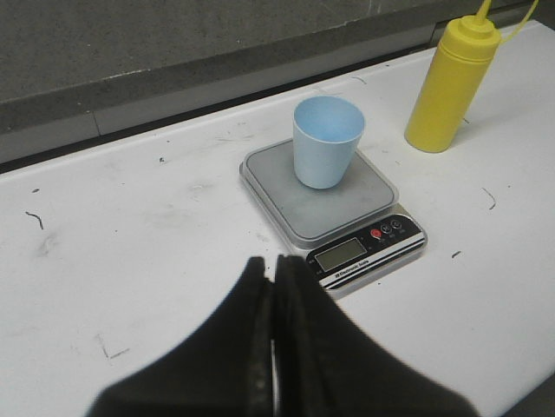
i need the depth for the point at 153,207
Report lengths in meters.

0.497 meters.

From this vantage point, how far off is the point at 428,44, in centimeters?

78.4 centimeters.

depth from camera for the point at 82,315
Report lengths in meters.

0.405 meters.

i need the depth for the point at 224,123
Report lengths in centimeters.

60.5 centimeters.

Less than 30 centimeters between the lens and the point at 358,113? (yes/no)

No.

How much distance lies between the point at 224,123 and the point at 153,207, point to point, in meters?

0.171 meters.

